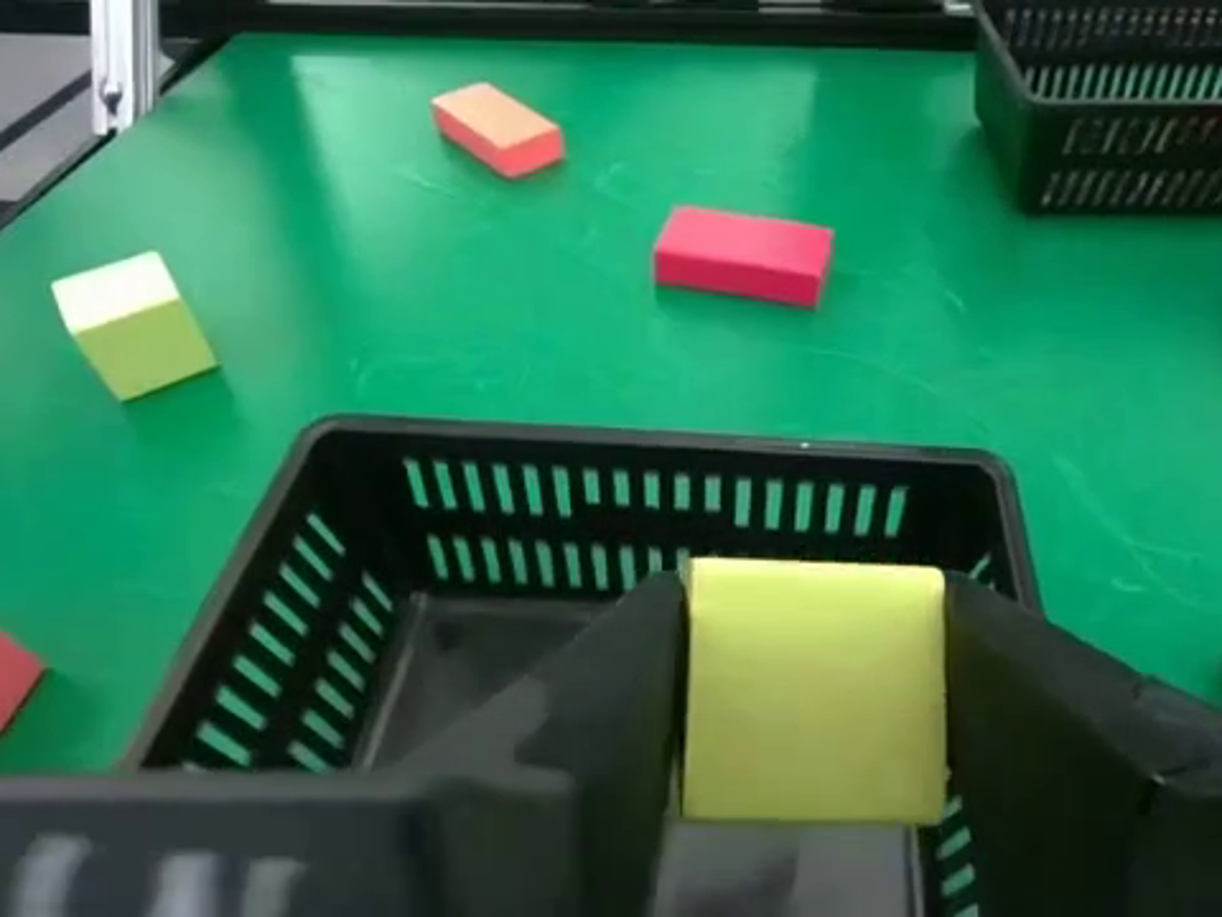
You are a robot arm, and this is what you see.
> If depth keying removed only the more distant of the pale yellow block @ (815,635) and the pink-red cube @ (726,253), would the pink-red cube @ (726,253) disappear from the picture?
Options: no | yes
yes
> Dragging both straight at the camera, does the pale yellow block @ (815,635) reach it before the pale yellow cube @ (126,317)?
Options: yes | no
yes
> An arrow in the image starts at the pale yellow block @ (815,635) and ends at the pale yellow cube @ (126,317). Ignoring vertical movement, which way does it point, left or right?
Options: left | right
left
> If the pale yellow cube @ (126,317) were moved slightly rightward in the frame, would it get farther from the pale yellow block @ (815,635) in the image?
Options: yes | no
no
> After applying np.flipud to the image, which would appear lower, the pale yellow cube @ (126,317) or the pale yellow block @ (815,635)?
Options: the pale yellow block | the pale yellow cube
the pale yellow cube
